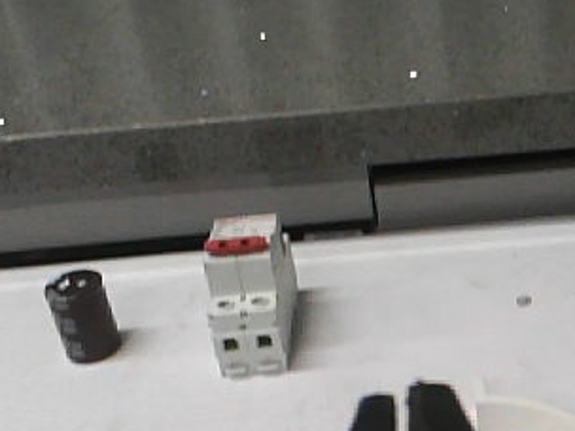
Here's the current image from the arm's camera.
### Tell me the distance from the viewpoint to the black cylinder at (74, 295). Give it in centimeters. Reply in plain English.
From the viewpoint of this photo, the black cylinder at (74, 295) is 49.7 centimeters away.

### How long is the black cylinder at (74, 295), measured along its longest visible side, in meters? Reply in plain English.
The estimated length of the black cylinder at (74, 295) is 0.051 meters.

